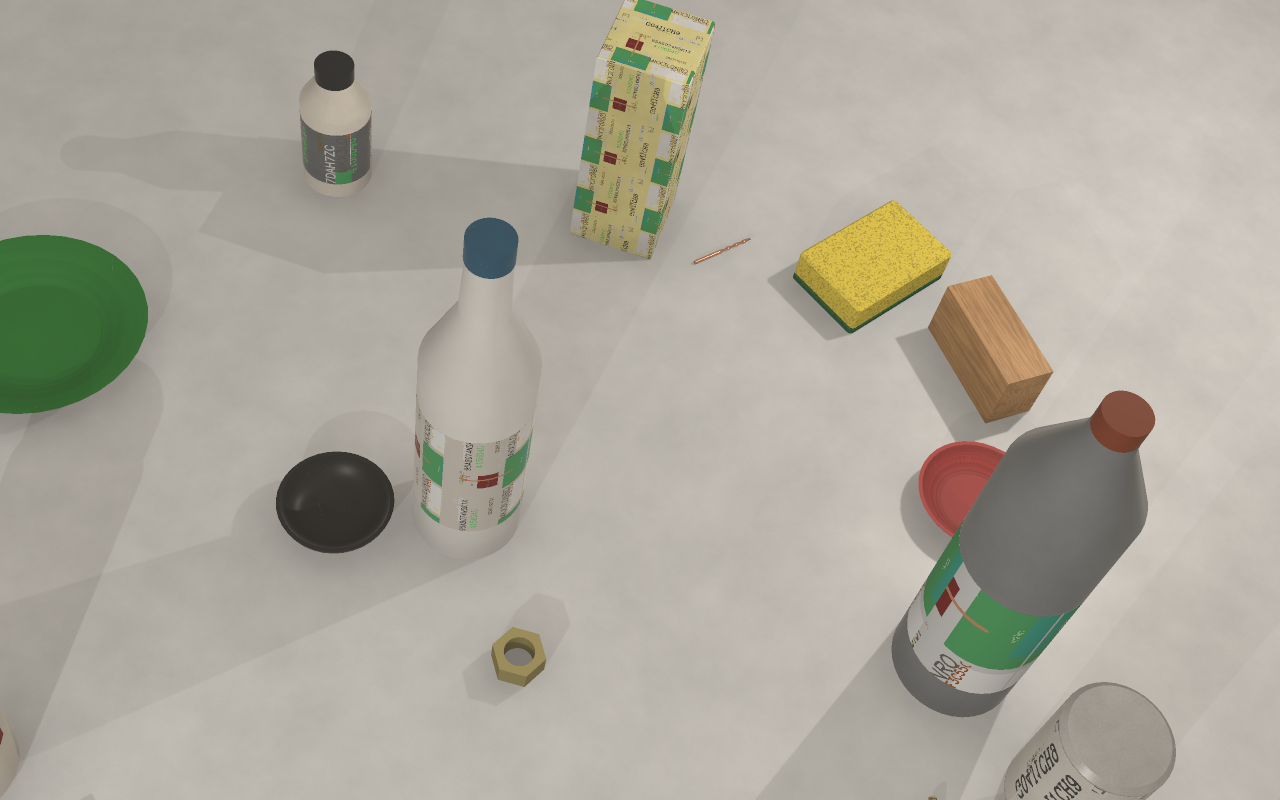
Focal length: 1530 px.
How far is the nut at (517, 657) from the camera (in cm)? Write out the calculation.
Physical size ≈ 3.7 cm
Endpoints: (511, 683), (525, 630)
Apparent size = sqrt((525 - 511)^2 + (683 - 630)^2) = 55 px
Depth = focal length * physical size / apparent size = 1530 * 3.7 / 55 = 102.9 cm
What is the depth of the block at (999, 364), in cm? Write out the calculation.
Physical size ≈ 11.4 cm
Endpoints: (952, 285), (1027, 410)
Apparent size = sqrt((1027 - 952)^2 + (410 - 285)^2) = 146 px
Depth = focal length * physical size / apparent size = 1530 * 11.4 / 146 = 119.5 cm
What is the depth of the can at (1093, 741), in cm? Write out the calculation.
Physical size ≈ 8.7 cm
Endpoints: (1030, 741), (1174, 741)
Apparent size = 1174 - 1030 = 144 px
Depth = focal length * physical size / apparent size = 1530 * 8.7 / 144 = 92.4 cm
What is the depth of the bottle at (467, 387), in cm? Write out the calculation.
Physical size ≈ 7.3 cm
Endpoints: (417, 386), (538, 390)
Apparent size = sqrt((538 - 417)^2 + (390 - 386)^2) = 121 px
Depth = focal length * physical size / apparent size = 1530 * 7.3 / 121 = 92.3 cm
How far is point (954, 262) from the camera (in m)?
1.291
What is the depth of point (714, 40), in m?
1.405
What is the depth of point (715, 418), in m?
1.167
